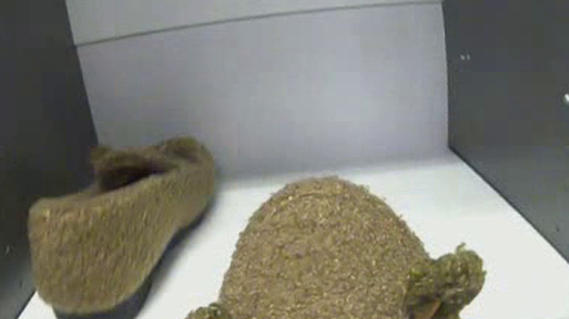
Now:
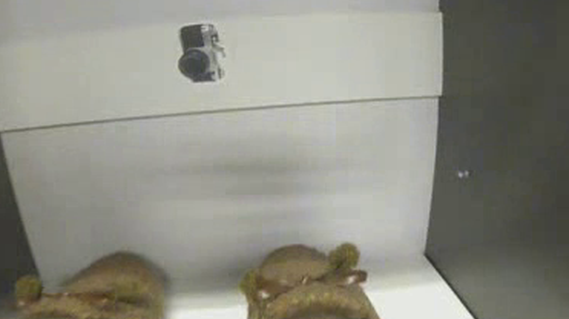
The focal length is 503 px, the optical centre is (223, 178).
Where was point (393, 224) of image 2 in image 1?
[414, 106]
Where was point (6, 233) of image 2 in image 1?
[84, 128]
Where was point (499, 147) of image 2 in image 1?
[484, 28]
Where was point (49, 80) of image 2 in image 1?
[117, 1]
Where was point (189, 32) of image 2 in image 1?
out of view
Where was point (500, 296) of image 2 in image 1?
[505, 155]
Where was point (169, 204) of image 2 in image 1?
[221, 98]
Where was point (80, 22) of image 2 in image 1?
out of view
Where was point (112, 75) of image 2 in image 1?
out of view
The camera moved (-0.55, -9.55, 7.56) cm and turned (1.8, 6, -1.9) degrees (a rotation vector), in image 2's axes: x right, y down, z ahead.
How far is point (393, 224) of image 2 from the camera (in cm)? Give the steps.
In image 1: (414, 106)
Lens distortion: too large to triangulate
Estimated depth ≈ 40.6 cm
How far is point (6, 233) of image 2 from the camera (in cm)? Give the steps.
In image 1: (84, 128)
Lens distortion: too large to triangulate
Estimated depth ≈ 37.1 cm
